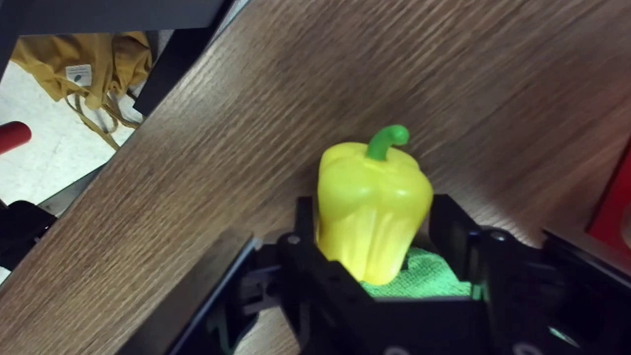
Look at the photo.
[request] What's the biggest dimension of the yellow pepper at (371, 207)?
[reply] 67 millimetres
[request] Find the true width of the yellow pepper at (371, 207).
[reply] 48 millimetres
[request] Quick one: depth of the yellow pepper at (371, 207)?
[reply] 147 millimetres
